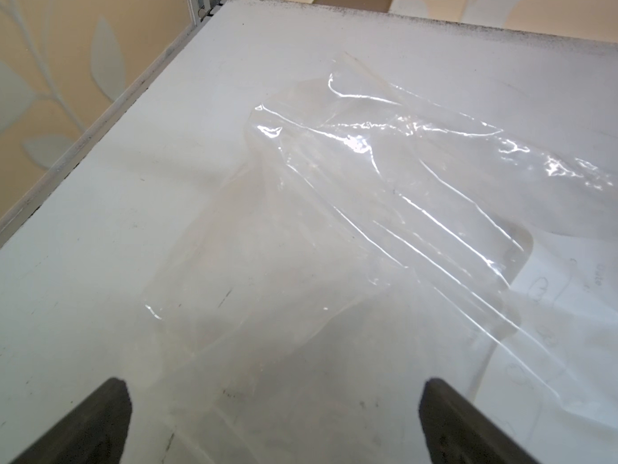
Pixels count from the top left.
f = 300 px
<question>Need depth of the surface at (39,432) from the camera.</question>
<answer>0.121 m</answer>
<question>What's the distance to the surface at (443,353) from the camera position?</question>
<answer>0.155 m</answer>
<question>Find the depth of the surface at (89,287).</question>
<answer>0.156 m</answer>
<question>which one is more distant the surface at (448,4) or the surface at (201,393)</question>
<answer>The surface at (448,4)</answer>
